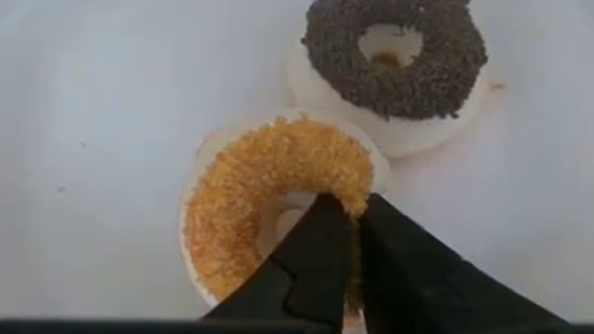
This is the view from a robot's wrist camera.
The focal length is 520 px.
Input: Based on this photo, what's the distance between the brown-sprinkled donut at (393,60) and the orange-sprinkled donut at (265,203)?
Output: 1.9 in.
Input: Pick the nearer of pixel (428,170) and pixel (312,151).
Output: Pixel (312,151).
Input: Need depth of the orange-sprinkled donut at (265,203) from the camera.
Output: 4.2 in.
